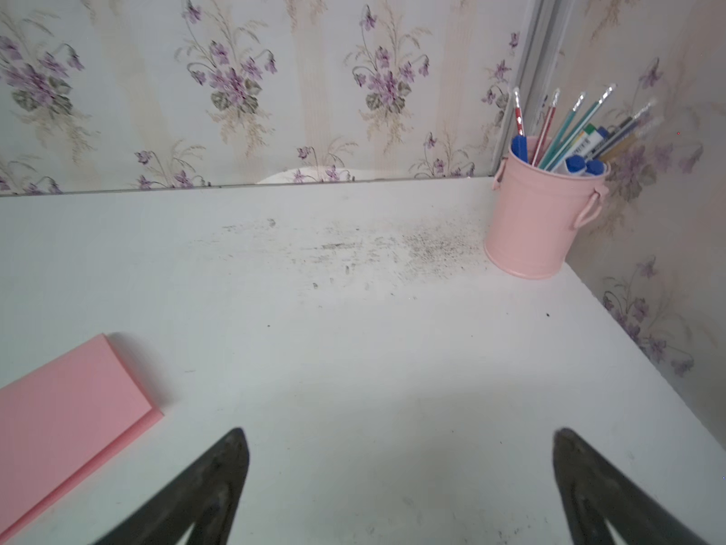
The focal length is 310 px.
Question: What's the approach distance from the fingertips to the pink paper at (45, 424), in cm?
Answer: about 8.1 cm

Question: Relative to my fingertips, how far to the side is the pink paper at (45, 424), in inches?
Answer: left 9.6 in

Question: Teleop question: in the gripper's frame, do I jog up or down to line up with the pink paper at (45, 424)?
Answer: down

